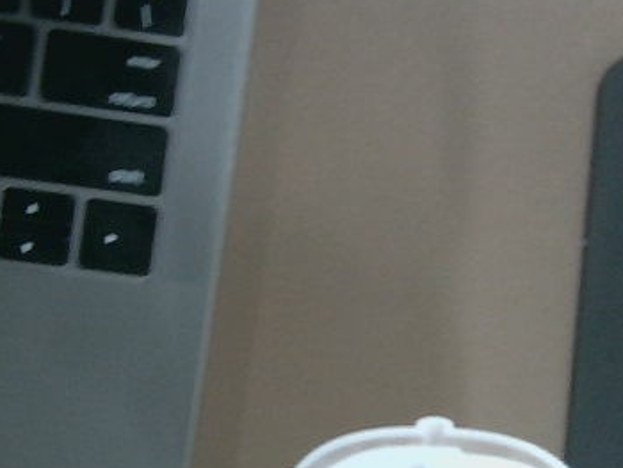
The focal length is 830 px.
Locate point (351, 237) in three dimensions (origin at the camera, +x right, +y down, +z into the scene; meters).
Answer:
(0.010, 0.001, 0.208)

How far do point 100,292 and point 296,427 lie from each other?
58 millimetres

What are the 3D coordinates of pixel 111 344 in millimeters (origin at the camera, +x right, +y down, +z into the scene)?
(-48, 27, 200)

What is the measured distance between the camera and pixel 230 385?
20.6 cm

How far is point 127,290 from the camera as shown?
0.657 ft

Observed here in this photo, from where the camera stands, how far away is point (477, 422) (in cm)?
20.6

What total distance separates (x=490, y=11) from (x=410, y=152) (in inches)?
1.60

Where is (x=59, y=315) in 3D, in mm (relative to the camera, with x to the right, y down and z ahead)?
(-60, 20, 200)

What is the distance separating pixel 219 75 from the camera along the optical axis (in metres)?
0.202

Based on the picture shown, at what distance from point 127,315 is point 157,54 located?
6.3 cm

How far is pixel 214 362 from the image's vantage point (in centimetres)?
20.6

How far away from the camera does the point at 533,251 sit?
208mm

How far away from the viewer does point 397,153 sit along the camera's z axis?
20.9 cm

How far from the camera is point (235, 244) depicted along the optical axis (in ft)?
0.681

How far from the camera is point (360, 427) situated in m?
0.206

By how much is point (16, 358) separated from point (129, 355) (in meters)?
0.026

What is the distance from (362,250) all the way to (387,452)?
76 millimetres

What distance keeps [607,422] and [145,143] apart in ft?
0.442
